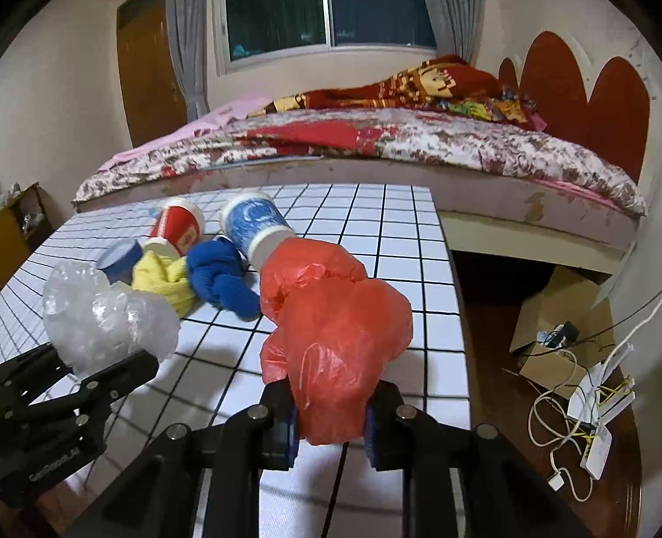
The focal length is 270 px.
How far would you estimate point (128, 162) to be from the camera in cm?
68.2

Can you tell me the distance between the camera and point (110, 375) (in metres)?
0.095

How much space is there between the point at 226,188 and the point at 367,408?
59.7 centimetres

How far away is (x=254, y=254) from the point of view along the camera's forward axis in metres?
0.240

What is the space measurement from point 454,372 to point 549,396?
653 mm

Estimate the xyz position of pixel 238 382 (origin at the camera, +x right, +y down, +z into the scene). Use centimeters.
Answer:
(-6.7, 8.1, 17.4)

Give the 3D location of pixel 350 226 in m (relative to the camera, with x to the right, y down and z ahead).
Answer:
(0.024, -0.053, 0.336)

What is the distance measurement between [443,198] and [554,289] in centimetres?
52.1

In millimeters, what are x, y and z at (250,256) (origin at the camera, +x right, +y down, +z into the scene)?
(-73, -12, 241)

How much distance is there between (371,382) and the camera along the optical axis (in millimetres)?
83

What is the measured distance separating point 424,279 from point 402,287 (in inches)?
0.96

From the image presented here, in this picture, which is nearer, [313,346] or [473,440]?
[473,440]

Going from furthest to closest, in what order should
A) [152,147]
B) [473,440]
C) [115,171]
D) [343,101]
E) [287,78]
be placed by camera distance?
[287,78], [343,101], [152,147], [115,171], [473,440]

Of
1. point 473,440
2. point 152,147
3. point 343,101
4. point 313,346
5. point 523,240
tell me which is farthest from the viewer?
point 343,101

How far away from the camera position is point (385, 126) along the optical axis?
0.504 metres

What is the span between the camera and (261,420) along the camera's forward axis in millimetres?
68

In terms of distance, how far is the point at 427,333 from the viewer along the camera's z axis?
19.5cm

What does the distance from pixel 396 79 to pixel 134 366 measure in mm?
1729

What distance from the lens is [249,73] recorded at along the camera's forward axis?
1.575 meters

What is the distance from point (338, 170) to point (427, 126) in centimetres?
24.7

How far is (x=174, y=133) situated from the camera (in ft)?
3.700

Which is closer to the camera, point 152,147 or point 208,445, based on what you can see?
point 208,445

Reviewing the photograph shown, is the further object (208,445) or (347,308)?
(347,308)
